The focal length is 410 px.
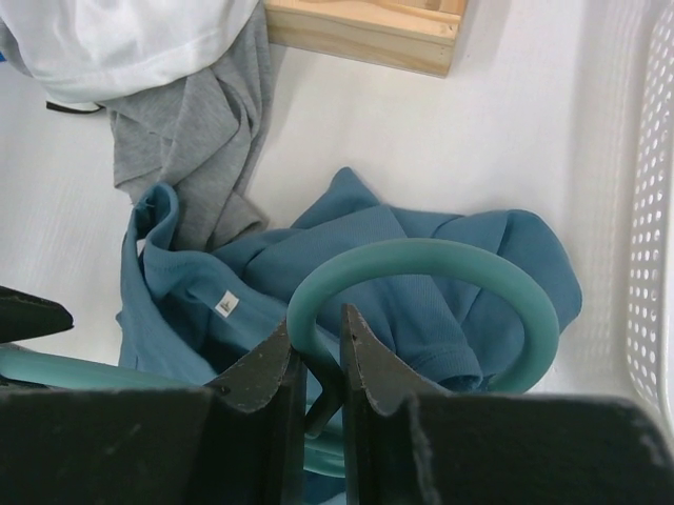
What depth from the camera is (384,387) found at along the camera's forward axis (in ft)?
0.256

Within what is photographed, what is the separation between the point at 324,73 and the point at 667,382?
0.295 m

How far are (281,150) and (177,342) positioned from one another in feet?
0.533

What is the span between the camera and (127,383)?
135mm

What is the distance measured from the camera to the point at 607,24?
0.969ft

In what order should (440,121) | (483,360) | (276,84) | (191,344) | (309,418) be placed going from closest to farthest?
(309,418) → (483,360) → (191,344) → (440,121) → (276,84)

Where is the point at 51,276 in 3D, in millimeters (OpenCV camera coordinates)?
(-244, 17, 348)

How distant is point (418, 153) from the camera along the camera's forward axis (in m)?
0.309

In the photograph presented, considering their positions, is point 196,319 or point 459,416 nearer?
point 459,416

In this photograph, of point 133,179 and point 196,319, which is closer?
point 196,319

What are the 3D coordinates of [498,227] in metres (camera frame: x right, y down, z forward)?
(0.107, -0.019, 0.272)

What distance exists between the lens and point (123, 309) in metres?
0.285

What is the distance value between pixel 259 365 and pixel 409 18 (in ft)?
0.842

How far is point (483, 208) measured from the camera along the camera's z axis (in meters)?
0.299

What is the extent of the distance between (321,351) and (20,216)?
380 millimetres

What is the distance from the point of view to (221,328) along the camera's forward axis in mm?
280

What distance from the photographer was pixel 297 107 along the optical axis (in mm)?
325

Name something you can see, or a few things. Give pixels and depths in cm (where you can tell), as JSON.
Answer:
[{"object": "hanger", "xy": [421, 256]}, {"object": "drooping grey garment", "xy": [195, 137], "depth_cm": 28.3}]
